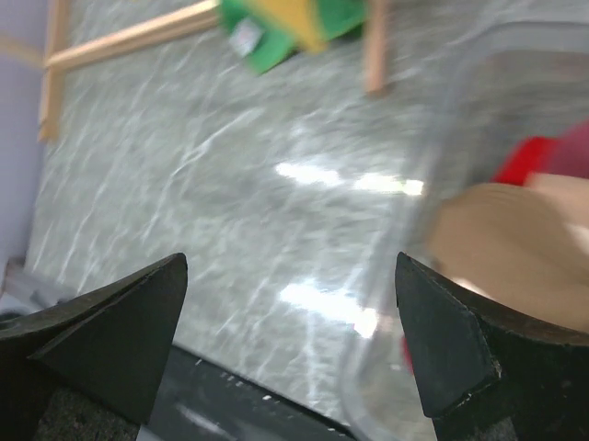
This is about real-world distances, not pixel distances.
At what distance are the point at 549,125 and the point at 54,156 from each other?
0.738 metres

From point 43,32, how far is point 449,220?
2.571 ft

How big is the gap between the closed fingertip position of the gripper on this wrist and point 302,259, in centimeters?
24.6

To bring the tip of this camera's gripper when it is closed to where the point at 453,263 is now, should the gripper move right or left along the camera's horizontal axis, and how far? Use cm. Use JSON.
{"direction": "right", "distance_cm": 11.0}

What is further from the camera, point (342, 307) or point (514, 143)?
point (342, 307)

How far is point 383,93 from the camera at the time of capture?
0.365m

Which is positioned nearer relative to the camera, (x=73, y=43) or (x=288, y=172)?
(x=288, y=172)

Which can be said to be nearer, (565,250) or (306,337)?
(565,250)

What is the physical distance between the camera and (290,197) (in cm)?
40.7

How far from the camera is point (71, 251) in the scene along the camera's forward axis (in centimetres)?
59.8

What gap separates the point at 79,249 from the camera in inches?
23.13

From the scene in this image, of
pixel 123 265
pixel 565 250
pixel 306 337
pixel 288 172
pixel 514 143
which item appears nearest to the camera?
pixel 565 250

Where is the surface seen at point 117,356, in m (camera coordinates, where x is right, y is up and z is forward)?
(-0.049, -0.036, 0.094)

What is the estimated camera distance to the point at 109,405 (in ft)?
0.297

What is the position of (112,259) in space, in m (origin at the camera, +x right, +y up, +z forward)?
(-0.286, -0.062, 0.545)

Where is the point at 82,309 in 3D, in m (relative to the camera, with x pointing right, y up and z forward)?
(-0.054, -0.022, 0.088)

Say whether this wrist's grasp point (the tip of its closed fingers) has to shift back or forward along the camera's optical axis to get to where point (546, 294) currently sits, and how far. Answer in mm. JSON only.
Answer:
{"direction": "forward", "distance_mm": 62}

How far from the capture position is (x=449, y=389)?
93mm

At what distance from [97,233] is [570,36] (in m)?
0.615

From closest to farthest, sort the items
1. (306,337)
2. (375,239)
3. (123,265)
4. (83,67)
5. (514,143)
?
(514,143) → (375,239) → (306,337) → (123,265) → (83,67)

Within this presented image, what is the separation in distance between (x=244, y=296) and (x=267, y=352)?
0.069 m

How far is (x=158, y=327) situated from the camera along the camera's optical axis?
12.1 cm

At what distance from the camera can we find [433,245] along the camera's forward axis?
0.266m

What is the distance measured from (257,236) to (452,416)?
34.6 centimetres

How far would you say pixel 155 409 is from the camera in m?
0.472

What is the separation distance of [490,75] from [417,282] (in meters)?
0.282

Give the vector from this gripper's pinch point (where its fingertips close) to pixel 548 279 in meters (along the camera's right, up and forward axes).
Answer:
(0.151, -0.018, 0.062)
